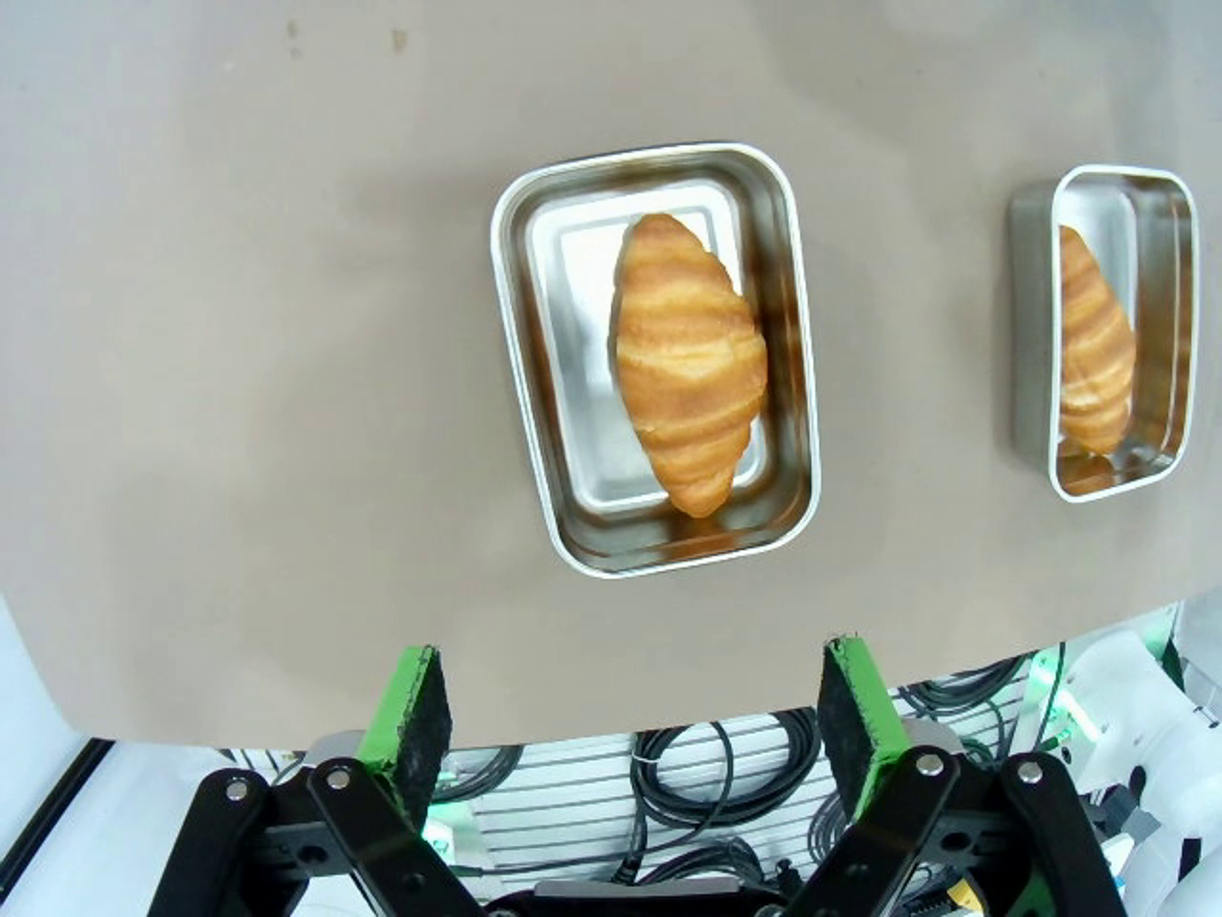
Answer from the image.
For a two-finger grasp, how wide is the bread located at x=690, y=344 (centimetres)? Return JSON. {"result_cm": 6.5}
What would the bread located at x=690, y=344 measure tip to tip (centimetres)? Return JSON. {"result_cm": 14.2}
the depth at the bread located at x=690, y=344 (centimetres)? Return JSON. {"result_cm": 29.2}
